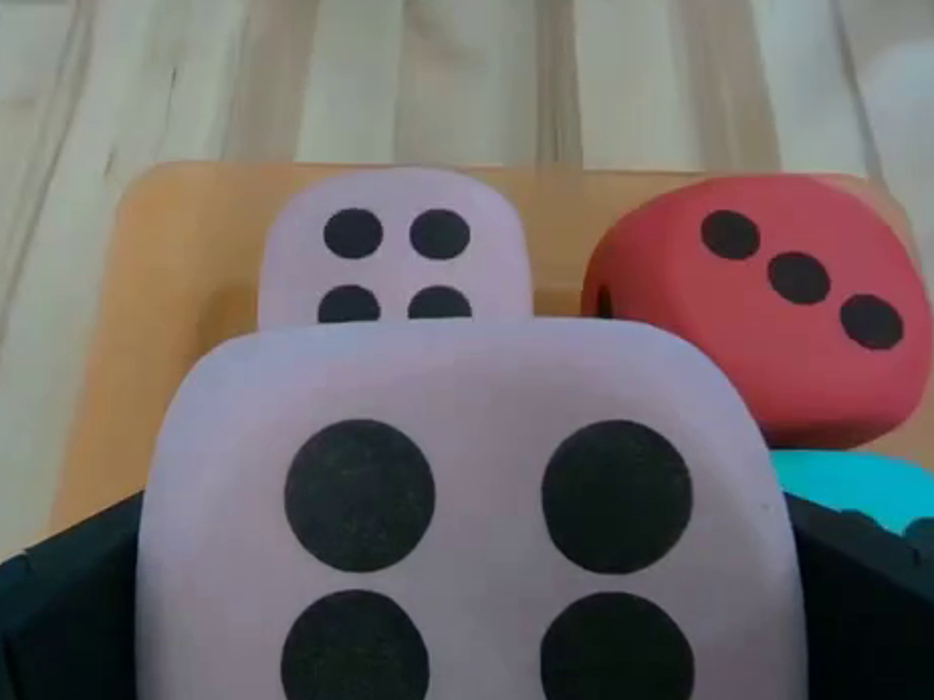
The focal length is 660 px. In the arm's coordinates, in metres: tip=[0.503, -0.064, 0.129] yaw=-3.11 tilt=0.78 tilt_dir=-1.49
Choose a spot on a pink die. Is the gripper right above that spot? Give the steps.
Pink die: pixel (471, 545)
Spot straight below the gripper: (454, 483)
Error right in the image ≈ -0.001 m
Error up in the image ≈ -0.016 m
Image right, in the arm's axes = (cos(yaw), sin(yaw)) = (cos(-3.11), sin(-3.11)) = (-1.000, -0.032)
Image up, in the arm's axes = (-sin(yaw), cos(yaw)) = (0.032, -1.000)
Move = error right × image right + error up × image up = -0.001 × (-1.000, -0.032) + (-0.016) × (0.032, -1.000) = (0.000, 0.016) m
Target = tip + move = (0.503, -0.064) + (0.000, 0.016) = (0.503, -0.048) m
Distance to move = √(0.000² + 0.016²) = 0.016 m
Lined up (within 0.02 m)? 0.016 < 0.02, so yes
